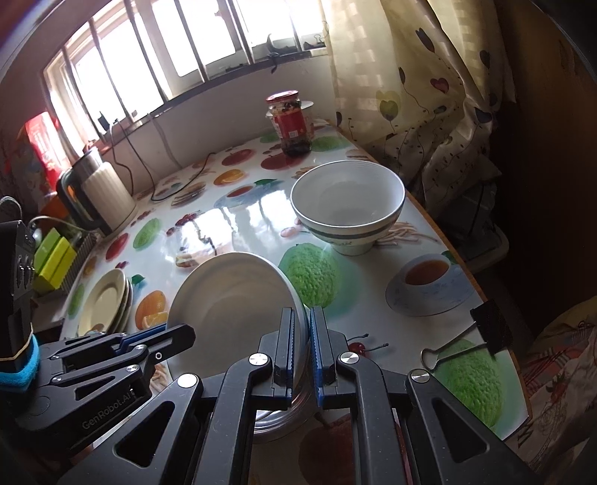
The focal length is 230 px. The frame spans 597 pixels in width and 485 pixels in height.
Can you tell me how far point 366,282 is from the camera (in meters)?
0.222

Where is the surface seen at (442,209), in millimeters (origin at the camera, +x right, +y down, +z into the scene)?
(358, -110, 482)

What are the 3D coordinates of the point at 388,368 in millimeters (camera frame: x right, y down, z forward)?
(74, 95, 162)

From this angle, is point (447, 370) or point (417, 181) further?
point (417, 181)

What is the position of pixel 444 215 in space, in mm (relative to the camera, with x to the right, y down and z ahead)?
(408, -106, 539)

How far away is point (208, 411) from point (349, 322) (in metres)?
0.159

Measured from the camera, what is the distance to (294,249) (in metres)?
0.277

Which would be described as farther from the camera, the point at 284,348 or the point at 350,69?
the point at 350,69

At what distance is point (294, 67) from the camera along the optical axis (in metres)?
0.491

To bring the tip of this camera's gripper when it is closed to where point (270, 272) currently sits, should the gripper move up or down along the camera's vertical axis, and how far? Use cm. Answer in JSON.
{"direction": "up", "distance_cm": 2.4}

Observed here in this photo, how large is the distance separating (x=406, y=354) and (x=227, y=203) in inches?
14.14

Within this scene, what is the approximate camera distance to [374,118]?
46.0 centimetres

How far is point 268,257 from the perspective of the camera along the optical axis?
0.278 m

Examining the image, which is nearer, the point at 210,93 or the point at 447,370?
the point at 447,370

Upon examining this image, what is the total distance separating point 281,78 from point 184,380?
27.51 inches

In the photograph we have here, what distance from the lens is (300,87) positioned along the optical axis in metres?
0.535

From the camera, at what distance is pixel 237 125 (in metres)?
0.590

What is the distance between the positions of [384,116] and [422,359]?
1.628ft

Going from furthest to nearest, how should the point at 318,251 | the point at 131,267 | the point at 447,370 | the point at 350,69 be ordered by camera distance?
the point at 350,69, the point at 131,267, the point at 318,251, the point at 447,370

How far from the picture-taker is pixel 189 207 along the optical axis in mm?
427

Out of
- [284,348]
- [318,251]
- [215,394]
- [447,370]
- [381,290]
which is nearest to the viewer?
[215,394]

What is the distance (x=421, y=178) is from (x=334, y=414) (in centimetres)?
52.1

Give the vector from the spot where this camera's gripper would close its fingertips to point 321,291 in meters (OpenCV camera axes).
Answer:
(0.022, 0.002, 0.100)

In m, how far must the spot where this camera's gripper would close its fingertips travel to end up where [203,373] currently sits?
0.092

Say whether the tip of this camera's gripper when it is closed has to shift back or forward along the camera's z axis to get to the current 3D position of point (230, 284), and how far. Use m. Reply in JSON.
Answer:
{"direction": "forward", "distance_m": 0.031}

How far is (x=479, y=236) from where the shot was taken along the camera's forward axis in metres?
0.543

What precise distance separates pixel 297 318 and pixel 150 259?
13.76 inches
